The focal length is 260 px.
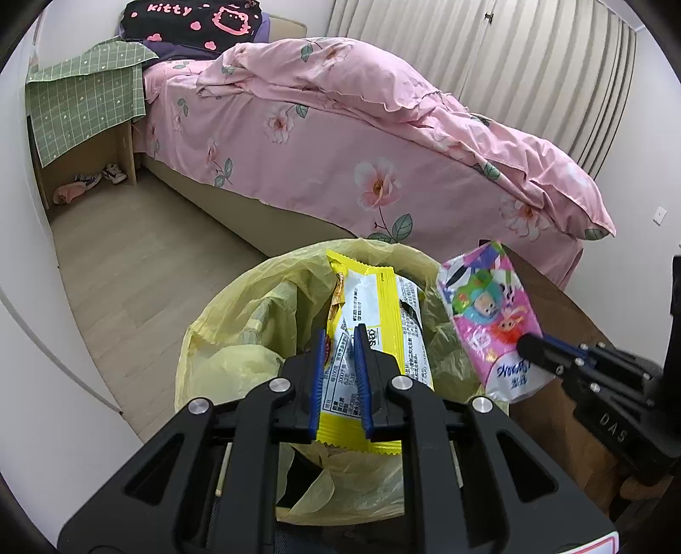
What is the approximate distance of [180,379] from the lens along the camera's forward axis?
153 mm

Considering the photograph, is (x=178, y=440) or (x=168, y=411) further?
(x=168, y=411)

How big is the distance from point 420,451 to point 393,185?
52.6cm

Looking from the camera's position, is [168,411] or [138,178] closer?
[168,411]

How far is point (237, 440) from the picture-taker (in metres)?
0.053

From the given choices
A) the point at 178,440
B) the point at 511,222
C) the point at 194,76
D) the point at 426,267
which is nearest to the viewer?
the point at 178,440

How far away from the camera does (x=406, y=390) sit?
73 millimetres

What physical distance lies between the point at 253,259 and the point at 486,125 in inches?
32.25

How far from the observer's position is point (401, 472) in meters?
0.118

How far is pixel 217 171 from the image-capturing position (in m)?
0.777

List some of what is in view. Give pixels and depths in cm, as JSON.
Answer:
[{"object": "bin bag", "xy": [238, 307], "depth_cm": 19.5}, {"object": "yellow wrapper", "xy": [376, 336], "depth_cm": 12.9}]

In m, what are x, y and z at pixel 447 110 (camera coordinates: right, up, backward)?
(0.246, 0.362, -0.467)

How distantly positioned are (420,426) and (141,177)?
5.338 feet

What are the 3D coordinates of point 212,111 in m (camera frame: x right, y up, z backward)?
(-0.402, 0.520, -0.655)

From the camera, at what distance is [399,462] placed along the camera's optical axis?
121mm

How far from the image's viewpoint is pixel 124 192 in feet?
3.227

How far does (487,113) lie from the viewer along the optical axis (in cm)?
157.4

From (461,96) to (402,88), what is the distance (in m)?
1.884
